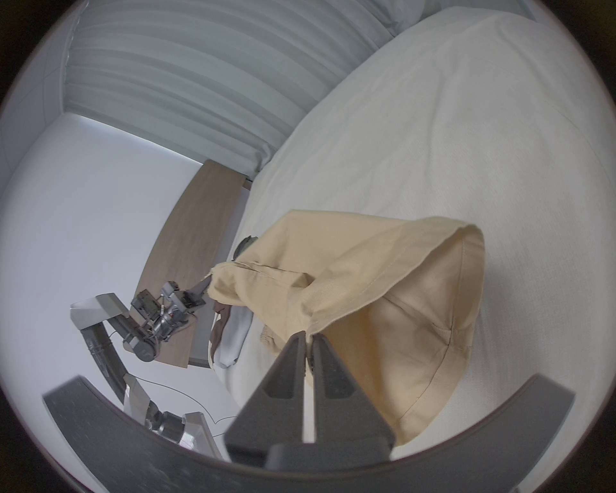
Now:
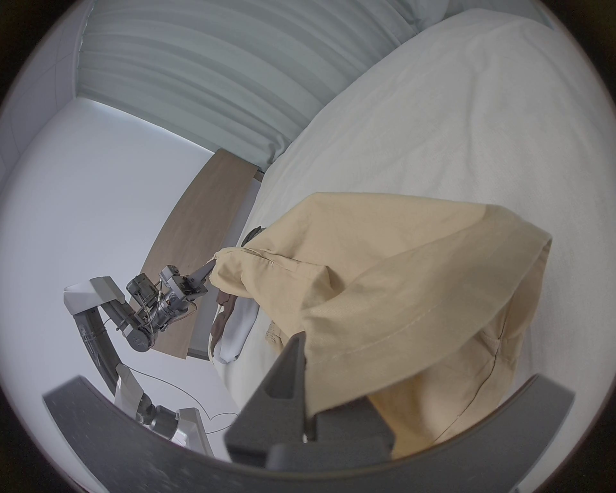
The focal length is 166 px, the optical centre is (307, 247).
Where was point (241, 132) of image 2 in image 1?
[227, 143]
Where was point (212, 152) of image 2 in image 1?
[200, 164]
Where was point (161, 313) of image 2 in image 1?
[164, 325]
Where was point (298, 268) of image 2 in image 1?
[282, 276]
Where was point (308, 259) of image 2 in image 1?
[290, 268]
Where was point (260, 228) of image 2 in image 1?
[250, 238]
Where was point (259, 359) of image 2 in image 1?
[255, 360]
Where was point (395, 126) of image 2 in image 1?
[366, 138]
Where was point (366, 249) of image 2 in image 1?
[334, 258]
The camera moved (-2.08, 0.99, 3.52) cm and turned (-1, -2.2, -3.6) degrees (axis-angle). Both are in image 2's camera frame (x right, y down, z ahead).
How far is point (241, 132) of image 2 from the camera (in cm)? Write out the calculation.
Same point in image 1: (227, 143)
Lens distortion: too large to triangulate
Estimated depth ≈ 107.0 cm
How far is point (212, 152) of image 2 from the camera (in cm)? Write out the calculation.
Same point in image 1: (200, 164)
Lens distortion: too large to triangulate
Estimated depth ≈ 122.8 cm
